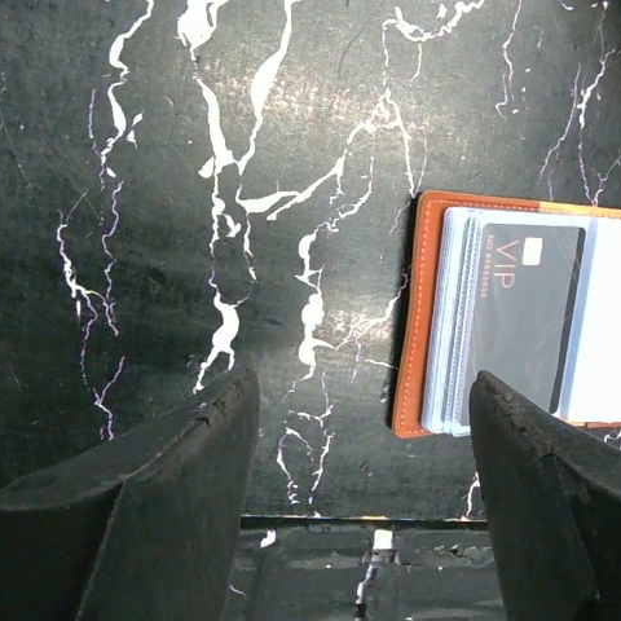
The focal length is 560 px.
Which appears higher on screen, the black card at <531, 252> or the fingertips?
the black card at <531, 252>

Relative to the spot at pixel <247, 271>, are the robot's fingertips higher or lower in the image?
lower

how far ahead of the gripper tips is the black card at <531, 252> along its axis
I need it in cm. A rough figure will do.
~8 cm

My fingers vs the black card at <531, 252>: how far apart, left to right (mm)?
68 mm to the right

